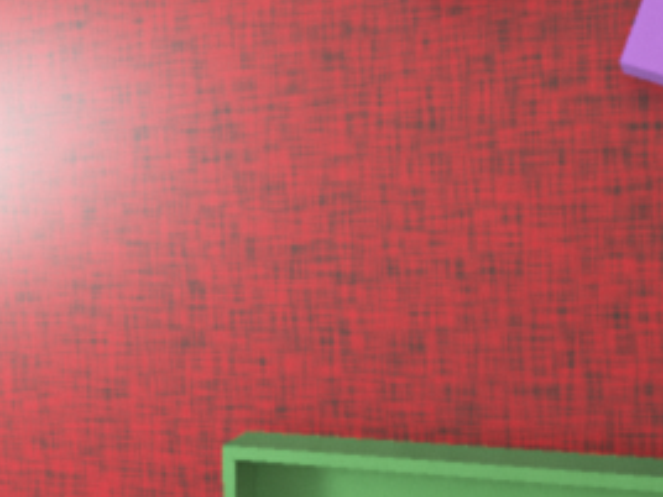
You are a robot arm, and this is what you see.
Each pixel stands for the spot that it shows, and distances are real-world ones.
Question: Distance of pixel column 362, row 389 relative to pixel column 550, row 112?
Answer: roughly 0.151 m

Question: Distance of pixel column 560, row 206 relative to pixel column 327, row 218?
Answer: roughly 0.106 m

Question: Distance of pixel column 362, row 95 relative to pixel column 92, row 401?
Answer: roughly 0.209 m

Question: What is the distance between the camera and pixel column 362, row 95?
Answer: roughly 0.414 m

Question: Find the distance between pixel column 560, row 206 and the camera.
Answer: roughly 0.387 m

Question: Tell me the distance from the viewpoint to pixel column 362, row 389.
Answer: roughly 0.423 m

Question: From this vantage point, how far off is pixel column 577, row 6?
Answer: roughly 0.379 m

